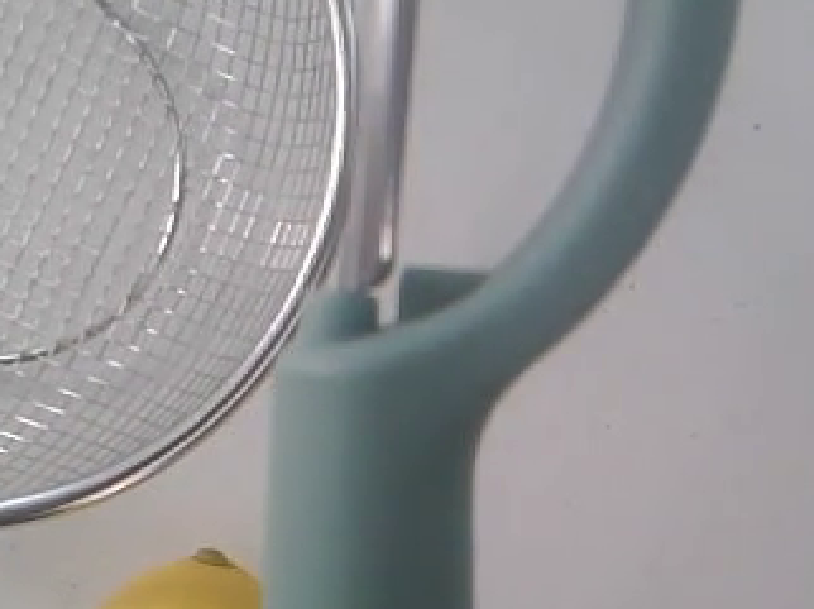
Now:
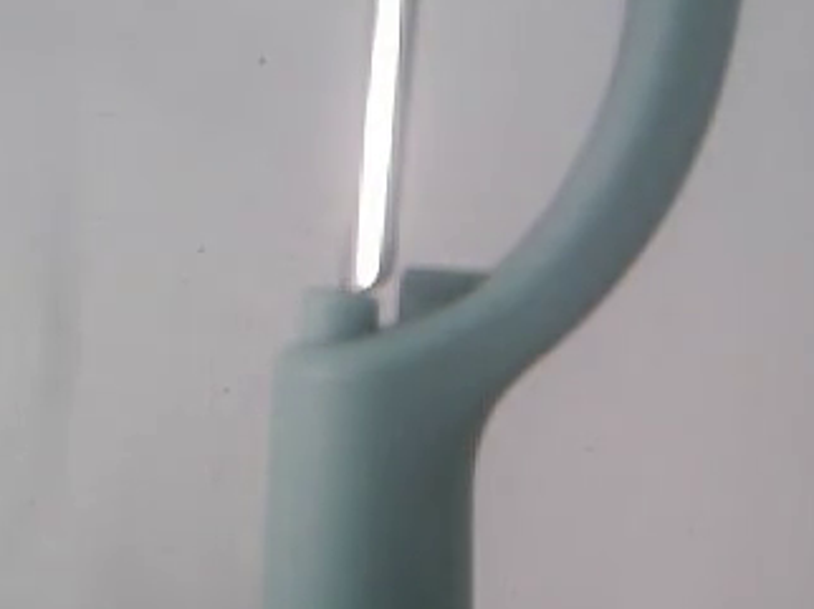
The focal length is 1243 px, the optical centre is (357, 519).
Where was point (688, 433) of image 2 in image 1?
out of view
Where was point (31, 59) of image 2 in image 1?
[550, 51]
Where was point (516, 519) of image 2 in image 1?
out of view
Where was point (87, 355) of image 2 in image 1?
hidden
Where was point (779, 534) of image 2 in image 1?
out of view
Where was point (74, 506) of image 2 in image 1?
hidden
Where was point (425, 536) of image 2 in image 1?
moved
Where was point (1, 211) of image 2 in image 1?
[471, 185]
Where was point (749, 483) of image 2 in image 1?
out of view
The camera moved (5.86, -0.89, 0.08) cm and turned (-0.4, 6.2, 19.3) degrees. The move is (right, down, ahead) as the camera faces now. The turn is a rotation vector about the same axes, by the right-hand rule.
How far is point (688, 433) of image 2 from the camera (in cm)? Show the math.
Same point in image 1: out of view, so can't triangulate
Depth by eye ≈ 35.7 cm
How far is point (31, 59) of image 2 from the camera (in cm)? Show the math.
Same point in image 1: (550, 51)
Lens distortion: small
Without the rotation = (550, 51) rotated by (0.4, -6.2, -19.3) degrees = (251, 28)
Disparity in x = 251 − 31 = 220 px
Pixels from centre = 251 − 357 = -106 px
Depth = (focal length × move right − pixels from centre × move ahead) ÷ disparity = (1243 × 5.86 − (-106) × 0.08) ÷ 220 = (7283.98 − (-8.48)) ÷ 220 = 7292.46 ÷ 220 = 33.1 cm
